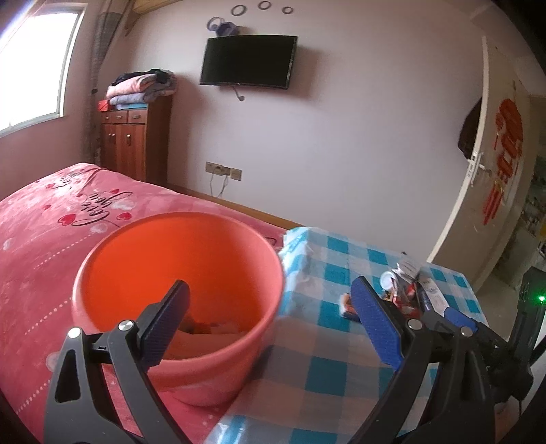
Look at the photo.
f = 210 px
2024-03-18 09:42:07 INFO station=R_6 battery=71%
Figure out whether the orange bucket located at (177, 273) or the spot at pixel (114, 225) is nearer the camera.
the orange bucket located at (177, 273)
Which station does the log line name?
The log line names station R_6.
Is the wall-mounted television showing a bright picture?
No, the television's screen is dark.
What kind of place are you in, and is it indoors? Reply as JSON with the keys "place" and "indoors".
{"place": "room in a home", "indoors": true}
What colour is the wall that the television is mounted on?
The wall behind the television is white.
